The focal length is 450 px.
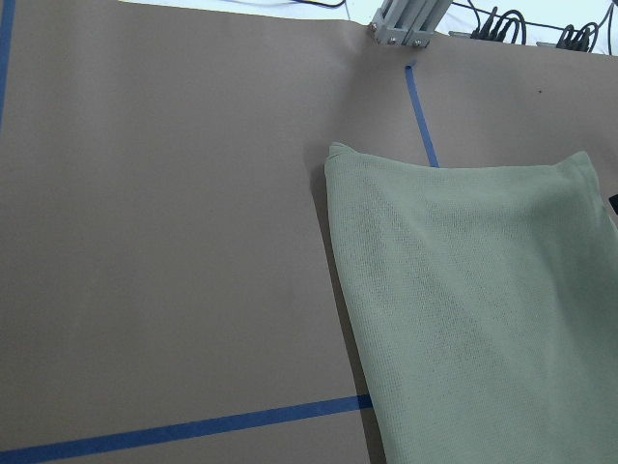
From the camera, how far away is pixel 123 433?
0.974ft

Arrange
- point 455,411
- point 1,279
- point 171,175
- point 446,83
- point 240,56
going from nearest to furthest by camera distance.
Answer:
point 1,279
point 455,411
point 171,175
point 240,56
point 446,83

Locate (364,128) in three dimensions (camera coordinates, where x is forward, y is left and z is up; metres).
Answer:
(0.462, -0.056, 0.109)

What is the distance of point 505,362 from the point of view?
38.9 cm

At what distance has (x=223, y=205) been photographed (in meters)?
0.384

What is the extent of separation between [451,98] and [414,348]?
0.299 m

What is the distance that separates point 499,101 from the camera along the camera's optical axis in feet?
1.756

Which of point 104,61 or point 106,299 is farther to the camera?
point 104,61

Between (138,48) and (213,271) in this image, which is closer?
(213,271)

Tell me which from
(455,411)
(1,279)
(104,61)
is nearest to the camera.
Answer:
(1,279)

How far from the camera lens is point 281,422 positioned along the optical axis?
0.326 m

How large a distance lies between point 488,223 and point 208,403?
0.316m

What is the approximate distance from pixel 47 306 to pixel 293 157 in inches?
9.28

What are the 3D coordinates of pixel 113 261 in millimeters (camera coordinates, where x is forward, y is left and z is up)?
(341, 149, -20)

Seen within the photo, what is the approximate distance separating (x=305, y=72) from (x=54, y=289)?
1.025 feet

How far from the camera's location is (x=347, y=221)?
409 millimetres

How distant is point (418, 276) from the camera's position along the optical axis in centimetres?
40.5

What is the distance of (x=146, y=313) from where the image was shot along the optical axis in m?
0.331

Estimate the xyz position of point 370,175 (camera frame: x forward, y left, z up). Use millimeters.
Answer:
(437, -59, 58)

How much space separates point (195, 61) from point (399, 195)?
238 mm

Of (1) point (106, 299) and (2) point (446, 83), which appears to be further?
(2) point (446, 83)

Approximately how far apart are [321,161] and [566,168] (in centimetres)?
30.0

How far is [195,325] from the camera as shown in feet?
1.107
